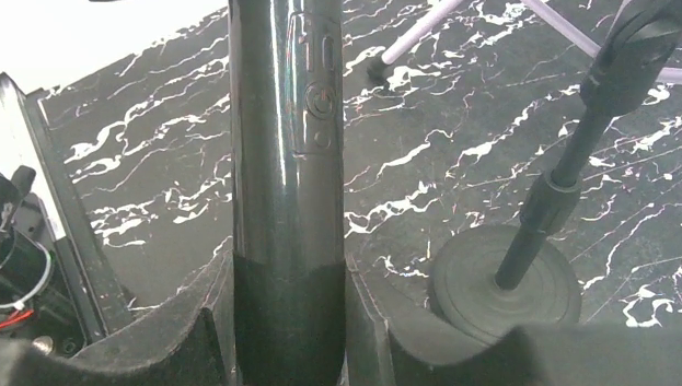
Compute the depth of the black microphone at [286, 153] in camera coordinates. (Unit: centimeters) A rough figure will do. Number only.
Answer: 13
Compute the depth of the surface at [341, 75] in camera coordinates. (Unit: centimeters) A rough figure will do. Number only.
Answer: 14
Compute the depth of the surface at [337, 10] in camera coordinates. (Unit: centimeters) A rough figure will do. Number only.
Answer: 13
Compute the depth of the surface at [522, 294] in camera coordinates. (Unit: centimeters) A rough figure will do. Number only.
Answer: 36
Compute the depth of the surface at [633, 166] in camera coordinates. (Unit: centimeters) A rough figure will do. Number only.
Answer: 44
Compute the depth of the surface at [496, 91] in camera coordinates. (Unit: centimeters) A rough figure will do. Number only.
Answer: 50
